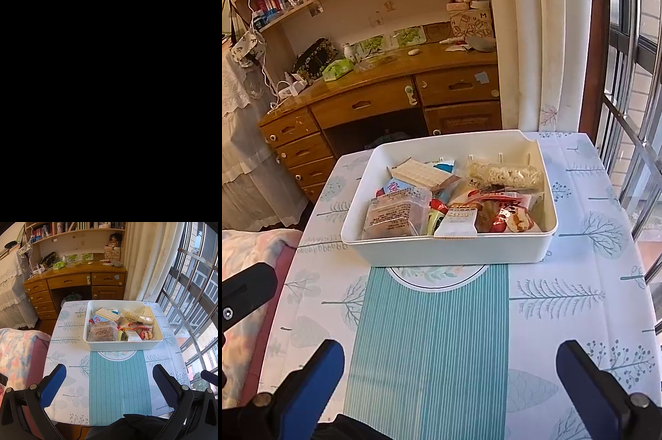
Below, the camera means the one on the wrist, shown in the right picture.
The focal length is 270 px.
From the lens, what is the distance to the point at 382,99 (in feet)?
3.393

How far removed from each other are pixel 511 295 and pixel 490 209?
0.437ft

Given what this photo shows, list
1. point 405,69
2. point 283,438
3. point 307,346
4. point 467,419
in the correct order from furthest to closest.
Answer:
point 405,69 → point 307,346 → point 467,419 → point 283,438

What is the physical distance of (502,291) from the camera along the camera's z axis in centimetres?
38.3

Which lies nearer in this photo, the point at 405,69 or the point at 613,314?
the point at 613,314

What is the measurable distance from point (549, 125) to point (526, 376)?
1.797 ft

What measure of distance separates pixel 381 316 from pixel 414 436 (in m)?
0.190

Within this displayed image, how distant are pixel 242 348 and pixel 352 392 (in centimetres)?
46.8

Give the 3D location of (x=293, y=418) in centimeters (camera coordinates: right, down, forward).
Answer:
(-5.0, 6.1, 6.1)

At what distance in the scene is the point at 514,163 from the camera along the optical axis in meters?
0.538

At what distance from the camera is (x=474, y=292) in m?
0.392

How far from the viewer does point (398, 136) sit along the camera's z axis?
5.049 feet

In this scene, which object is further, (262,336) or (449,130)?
(449,130)

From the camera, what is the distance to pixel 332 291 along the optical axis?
1.456 feet

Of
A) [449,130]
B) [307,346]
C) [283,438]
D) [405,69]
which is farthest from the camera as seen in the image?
[449,130]

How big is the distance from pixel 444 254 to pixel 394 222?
87 mm

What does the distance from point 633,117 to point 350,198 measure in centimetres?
71.2

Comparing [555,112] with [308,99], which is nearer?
[555,112]

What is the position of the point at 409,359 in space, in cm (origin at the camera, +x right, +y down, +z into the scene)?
(-4.7, 19.3, 34.2)

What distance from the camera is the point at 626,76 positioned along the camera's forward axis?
1.503 feet

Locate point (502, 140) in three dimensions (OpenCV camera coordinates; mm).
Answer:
(114, -157, 505)

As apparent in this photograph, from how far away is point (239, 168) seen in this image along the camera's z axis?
119.7 cm

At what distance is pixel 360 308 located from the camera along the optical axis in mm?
411
